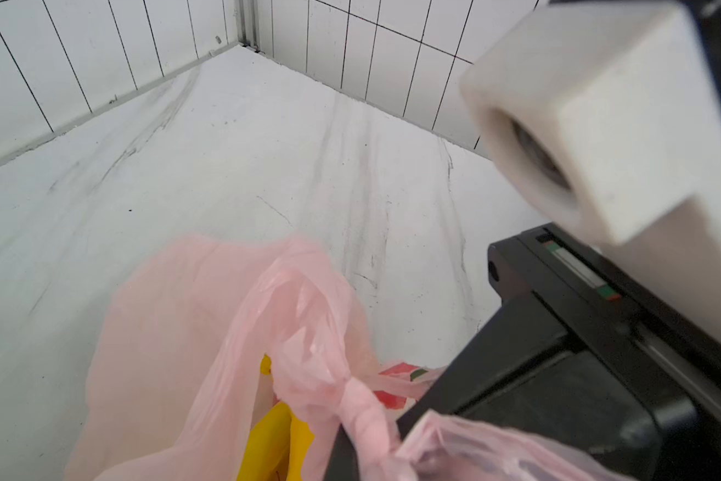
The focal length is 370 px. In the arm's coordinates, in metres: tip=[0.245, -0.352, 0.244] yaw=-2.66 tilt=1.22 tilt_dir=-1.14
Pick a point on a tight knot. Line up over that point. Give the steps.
Tight knot: pixel (354, 396)
Where the gripper would land: (350, 434)
Offset right in the image ≈ 0.001 m
Offset up in the image ≈ 0.005 m
Image right, in the arm's axes = (cos(yaw), sin(yaw)) = (cos(-2.66), sin(-2.66)) = (-0.886, -0.463)
Image up, in the arm's axes = (-sin(yaw), cos(yaw)) = (0.463, -0.886)
Move = offset right * image right + offset up * image up = 0.001 * (-0.886, -0.463) + 0.005 * (0.463, -0.886) = (0.001, -0.005) m
Goal = tip + move = (0.245, -0.352) + (0.001, -0.005) = (0.246, -0.357) m
Distance to move = sqrt(0.001^2 + (-0.005)^2) = 0.005 m
Already lined up (within 0.02 m)? 0.005 < 0.02, so yes
